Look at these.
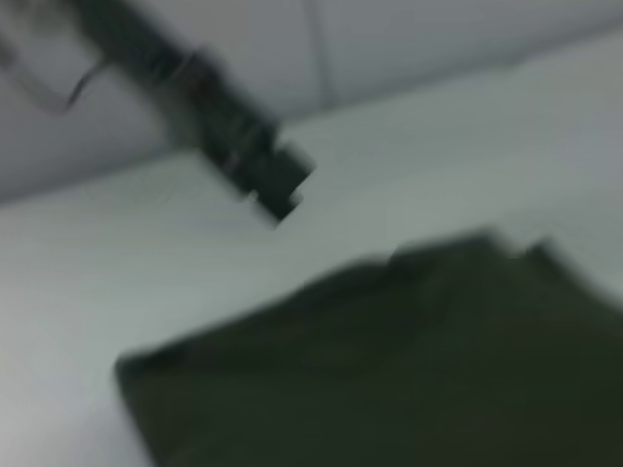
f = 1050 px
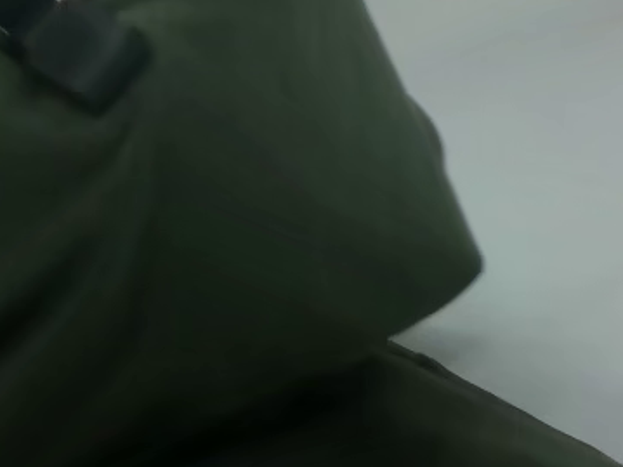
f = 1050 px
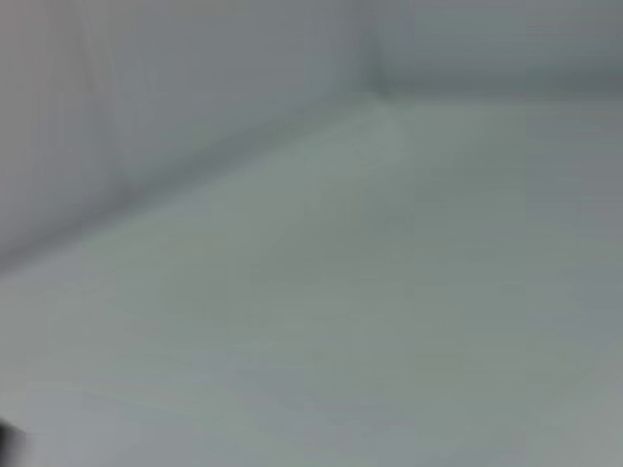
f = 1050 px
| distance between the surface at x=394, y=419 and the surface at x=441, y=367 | 2.0 inches |
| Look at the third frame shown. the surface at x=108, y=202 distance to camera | 37.4 inches |
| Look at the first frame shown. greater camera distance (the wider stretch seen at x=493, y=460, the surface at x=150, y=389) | the surface at x=150, y=389 |
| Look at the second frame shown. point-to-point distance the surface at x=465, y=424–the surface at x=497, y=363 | 1.9 inches |
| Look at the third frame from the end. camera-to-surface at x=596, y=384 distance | 18.2 inches |
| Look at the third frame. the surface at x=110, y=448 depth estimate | 21.1 inches |
